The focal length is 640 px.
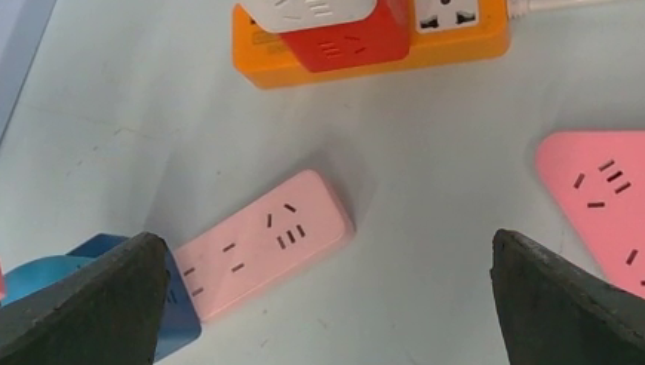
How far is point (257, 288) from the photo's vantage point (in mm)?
353

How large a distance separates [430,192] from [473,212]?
0.03m

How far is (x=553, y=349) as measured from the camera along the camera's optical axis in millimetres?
109

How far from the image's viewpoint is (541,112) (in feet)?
1.14

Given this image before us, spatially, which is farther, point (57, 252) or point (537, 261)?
point (57, 252)

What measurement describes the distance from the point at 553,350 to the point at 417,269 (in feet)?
0.80

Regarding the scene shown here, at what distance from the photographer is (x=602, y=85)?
0.34 meters

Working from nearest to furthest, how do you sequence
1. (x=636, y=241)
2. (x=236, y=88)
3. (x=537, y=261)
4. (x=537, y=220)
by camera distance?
(x=537, y=261) → (x=636, y=241) → (x=537, y=220) → (x=236, y=88)

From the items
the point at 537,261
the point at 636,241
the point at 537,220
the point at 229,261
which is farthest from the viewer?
the point at 229,261

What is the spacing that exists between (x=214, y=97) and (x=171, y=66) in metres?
0.04

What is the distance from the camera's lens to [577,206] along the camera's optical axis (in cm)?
30.2

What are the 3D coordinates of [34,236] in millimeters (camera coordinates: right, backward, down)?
(-197, -439, 37)

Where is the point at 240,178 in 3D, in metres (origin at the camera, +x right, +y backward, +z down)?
(-0.050, -0.396, -0.002)

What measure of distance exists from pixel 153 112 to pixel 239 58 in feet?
0.28

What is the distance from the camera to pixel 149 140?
0.42 metres

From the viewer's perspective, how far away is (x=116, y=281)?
11.5cm

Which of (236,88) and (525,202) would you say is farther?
(236,88)

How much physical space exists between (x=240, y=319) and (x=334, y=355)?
0.06 meters

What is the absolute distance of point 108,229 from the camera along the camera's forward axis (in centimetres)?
42.1

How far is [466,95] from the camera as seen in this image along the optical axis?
361 millimetres

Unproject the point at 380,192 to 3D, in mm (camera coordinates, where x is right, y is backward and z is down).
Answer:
(33, -367, 5)
